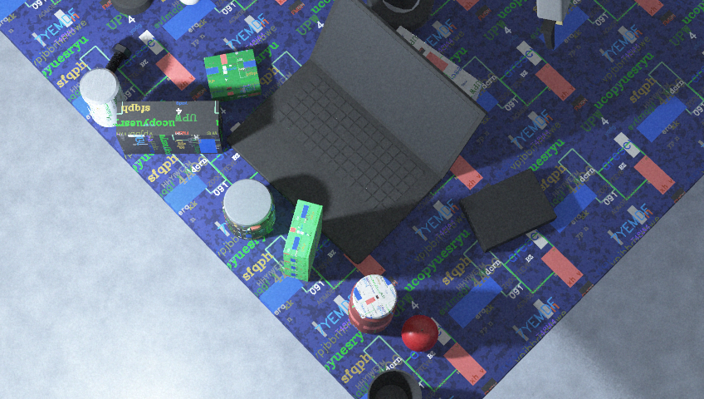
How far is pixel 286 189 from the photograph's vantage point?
2.097 metres

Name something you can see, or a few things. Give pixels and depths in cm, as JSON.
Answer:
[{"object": "jar", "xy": [372, 303], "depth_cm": 191.8}, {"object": "bolt", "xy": [118, 56], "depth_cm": 214.0}]

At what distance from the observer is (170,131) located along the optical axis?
202.3 cm

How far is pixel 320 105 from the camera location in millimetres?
2143

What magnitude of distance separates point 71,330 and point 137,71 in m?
1.022

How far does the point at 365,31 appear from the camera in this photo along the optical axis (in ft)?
6.653

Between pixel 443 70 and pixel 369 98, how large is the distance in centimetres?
14.1

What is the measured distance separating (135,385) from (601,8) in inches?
57.30

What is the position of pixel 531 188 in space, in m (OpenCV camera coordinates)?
(0.313, -0.020, 2.099)

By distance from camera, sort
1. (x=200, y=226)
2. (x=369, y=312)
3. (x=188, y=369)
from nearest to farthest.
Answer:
(x=369, y=312)
(x=200, y=226)
(x=188, y=369)

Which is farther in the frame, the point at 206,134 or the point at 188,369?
the point at 188,369

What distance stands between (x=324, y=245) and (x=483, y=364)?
0.339 metres

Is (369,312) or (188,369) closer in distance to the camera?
(369,312)

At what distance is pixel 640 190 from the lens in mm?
2136

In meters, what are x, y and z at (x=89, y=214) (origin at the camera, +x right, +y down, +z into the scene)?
(-0.664, 0.037, 3.047)

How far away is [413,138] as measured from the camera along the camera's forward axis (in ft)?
6.900

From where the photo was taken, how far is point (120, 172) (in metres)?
3.080

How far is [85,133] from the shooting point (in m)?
3.105
